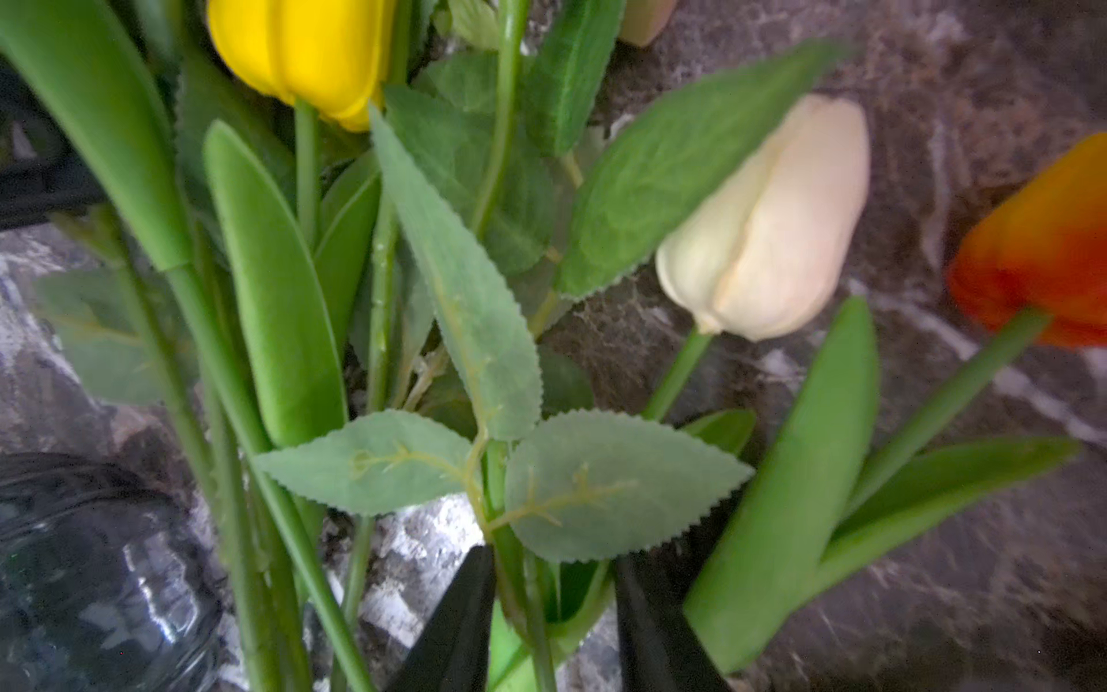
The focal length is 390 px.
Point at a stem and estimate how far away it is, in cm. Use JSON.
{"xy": [513, 59], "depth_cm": 8.5}
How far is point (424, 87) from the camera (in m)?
0.099
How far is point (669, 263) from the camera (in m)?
0.085
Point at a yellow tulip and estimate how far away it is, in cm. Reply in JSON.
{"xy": [301, 49], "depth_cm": 8.2}
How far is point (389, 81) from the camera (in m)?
0.091
